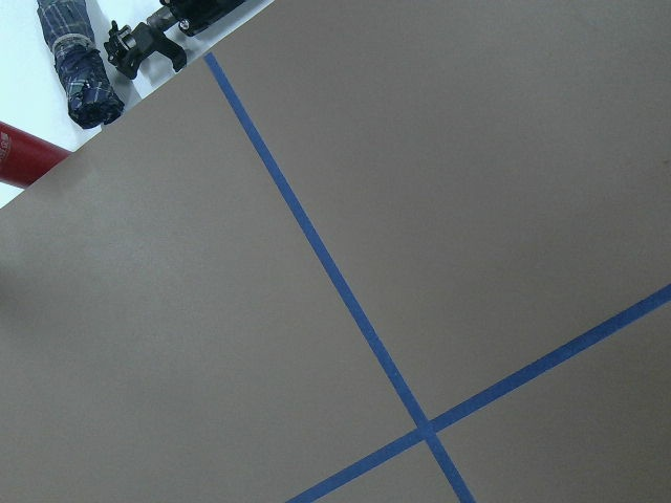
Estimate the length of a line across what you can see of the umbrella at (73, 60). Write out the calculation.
True size ≈ 5.3 cm
Edge pixels: (55, 67), (99, 53)
Apparent size = √((99 − 55)² + (67 − 53)²) = 46 px
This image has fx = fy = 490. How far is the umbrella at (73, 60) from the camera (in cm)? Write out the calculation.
Distance = focal length × true size / apparent size = 490 × 5.3 / 46 = 56.5 cm
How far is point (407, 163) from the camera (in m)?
0.41
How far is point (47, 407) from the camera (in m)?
0.47
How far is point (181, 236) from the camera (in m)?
0.46
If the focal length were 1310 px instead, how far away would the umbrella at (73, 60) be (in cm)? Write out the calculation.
Distance = focal length × true size / apparent size = 1310 × 5.3 / 46 = 150.9 cm
